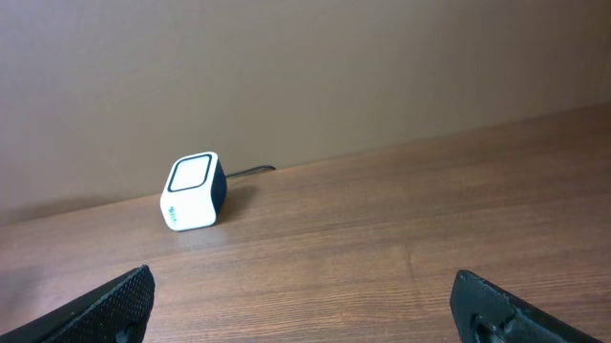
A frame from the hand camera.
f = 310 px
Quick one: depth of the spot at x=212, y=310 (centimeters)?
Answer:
That's 34.5 cm.
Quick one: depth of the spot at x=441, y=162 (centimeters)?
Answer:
That's 51.7 cm.
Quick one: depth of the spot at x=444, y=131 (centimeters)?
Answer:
That's 60.6 cm.
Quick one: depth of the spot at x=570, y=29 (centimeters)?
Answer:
That's 51.3 cm.
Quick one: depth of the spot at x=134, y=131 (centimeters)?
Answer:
That's 63.0 cm.
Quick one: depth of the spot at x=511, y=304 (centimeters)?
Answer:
That's 7.0 cm.
